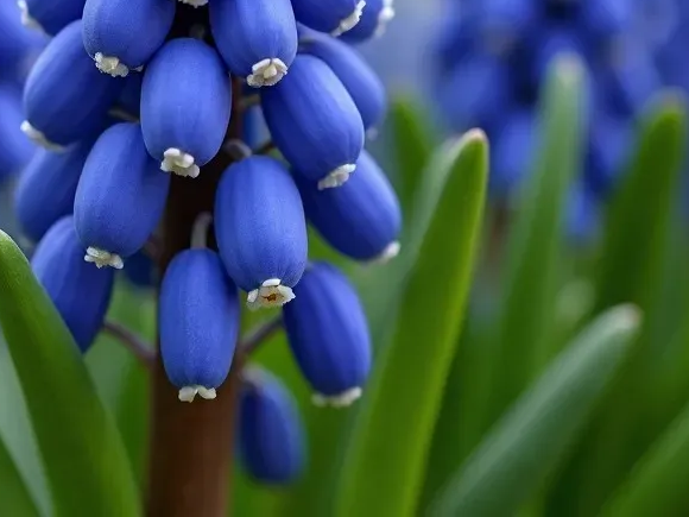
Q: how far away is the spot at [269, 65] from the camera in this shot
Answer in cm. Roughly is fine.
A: 10
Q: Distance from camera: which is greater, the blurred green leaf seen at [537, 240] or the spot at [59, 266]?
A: blurred green leaf seen at [537, 240]
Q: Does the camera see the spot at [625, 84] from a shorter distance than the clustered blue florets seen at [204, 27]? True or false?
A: False
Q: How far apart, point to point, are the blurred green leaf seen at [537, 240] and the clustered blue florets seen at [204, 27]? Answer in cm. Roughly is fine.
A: 3
